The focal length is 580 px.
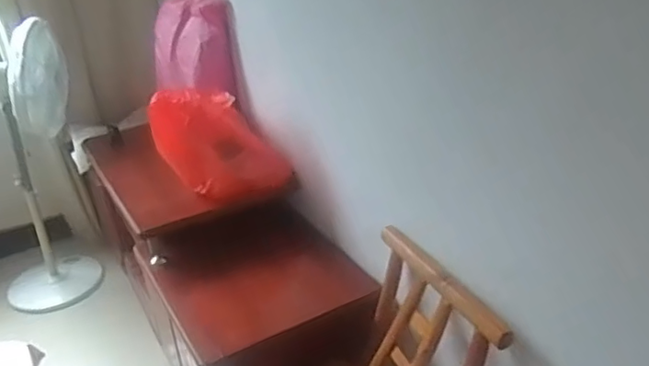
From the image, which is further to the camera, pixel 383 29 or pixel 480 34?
pixel 383 29

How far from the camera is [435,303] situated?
128.7 cm

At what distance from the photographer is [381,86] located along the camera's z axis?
5.455ft

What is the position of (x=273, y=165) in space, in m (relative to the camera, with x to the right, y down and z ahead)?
(-0.156, -0.055, 1.788)

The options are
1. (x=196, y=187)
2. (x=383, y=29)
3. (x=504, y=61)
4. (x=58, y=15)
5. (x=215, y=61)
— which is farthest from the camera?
(x=58, y=15)

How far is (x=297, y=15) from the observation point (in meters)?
1.810

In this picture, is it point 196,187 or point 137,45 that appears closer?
point 196,187

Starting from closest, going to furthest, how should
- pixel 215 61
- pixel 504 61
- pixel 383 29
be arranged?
pixel 504 61 < pixel 383 29 < pixel 215 61

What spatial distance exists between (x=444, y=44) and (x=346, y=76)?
331 millimetres

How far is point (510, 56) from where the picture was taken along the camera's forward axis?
1.415 meters

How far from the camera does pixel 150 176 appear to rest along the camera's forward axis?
2.139m

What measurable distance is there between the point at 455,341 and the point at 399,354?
0.442 feet

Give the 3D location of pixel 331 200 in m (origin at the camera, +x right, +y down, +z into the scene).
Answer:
(0.021, 0.051, 1.748)

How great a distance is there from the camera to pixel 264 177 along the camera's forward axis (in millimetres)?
1782

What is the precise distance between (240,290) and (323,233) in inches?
14.59

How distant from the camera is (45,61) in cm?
218.1

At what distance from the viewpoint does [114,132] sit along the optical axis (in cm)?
225.0

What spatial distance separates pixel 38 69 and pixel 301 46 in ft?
3.421

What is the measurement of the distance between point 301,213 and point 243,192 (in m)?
0.188

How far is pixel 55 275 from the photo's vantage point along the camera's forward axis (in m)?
2.655

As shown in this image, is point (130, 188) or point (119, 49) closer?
point (130, 188)

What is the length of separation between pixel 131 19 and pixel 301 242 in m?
1.554

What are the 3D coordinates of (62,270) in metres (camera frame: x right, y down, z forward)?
(-1.189, 0.399, 2.656)
